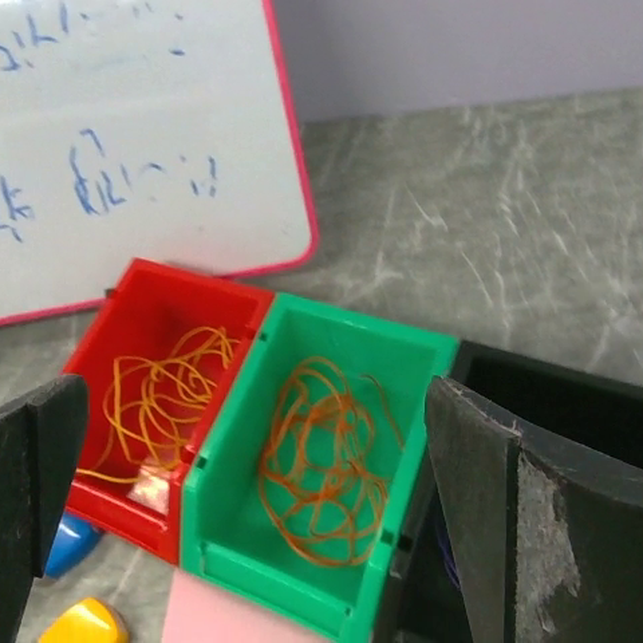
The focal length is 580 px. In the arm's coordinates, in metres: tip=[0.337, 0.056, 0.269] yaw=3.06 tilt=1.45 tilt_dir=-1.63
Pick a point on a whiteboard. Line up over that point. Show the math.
Whiteboard: pixel (27, 141)
Where the gripper would land: (346, 571)
Gap right in the picture: about -0.213 m
Gap up in the picture: about 0.289 m
Picture right, in the arm's axes = (cos(yaw), sin(yaw)) = (cos(3.06), sin(3.06)) = (-0.997, 0.082)
Picture up, in the arm's axes = (-sin(yaw), cos(yaw)) = (-0.082, -0.997)
Move = gap right * picture right + gap up * picture up = -0.213 * (-0.997, 0.082) + 0.289 * (-0.082, -0.997) = (0.189, -0.306) m
Goal = tip + move = (0.337, 0.056) + (0.189, -0.306) = (0.526, -0.250) m
Length of the move = sqrt(0.189^2 + (-0.306)^2) = 0.360 m
Already lined up (within 0.02 m)? 0.360 >= 0.02, so no
